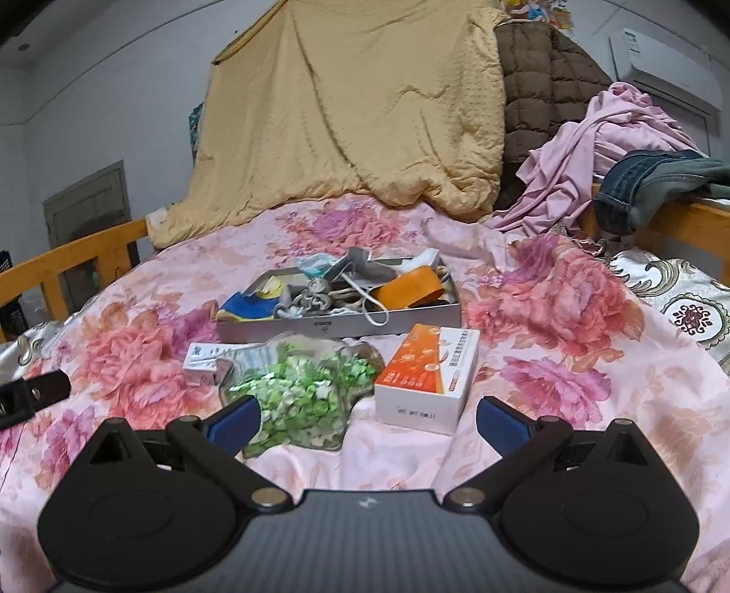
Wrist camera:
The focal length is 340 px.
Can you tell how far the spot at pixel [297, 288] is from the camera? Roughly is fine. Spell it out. Forty-five centimetres.
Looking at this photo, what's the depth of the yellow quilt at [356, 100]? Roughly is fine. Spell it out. One hundred one centimetres.
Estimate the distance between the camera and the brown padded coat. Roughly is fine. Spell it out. Sixty-five centimetres.
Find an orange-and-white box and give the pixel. [426, 378]
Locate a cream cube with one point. No cream cube in view.
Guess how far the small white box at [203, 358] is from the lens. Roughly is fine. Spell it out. Thirty-seven centimetres.
